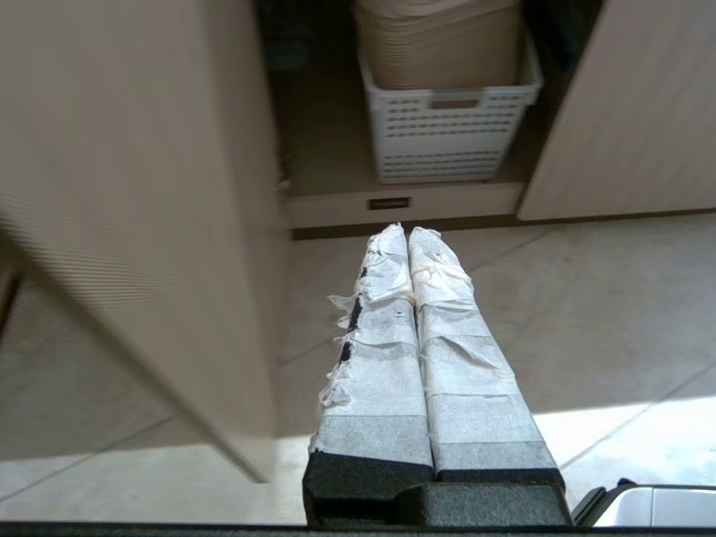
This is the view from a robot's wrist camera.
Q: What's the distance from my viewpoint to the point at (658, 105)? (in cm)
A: Around 66.6 cm.
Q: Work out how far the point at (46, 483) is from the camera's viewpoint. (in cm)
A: Maybe 67.3 cm.
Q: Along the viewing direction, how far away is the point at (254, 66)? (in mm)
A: 589 mm from the camera.
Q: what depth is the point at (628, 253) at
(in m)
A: It's about 0.886 m away.
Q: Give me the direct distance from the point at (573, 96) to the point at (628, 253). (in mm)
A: Looks like 382 mm.
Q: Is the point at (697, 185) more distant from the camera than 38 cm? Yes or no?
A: Yes
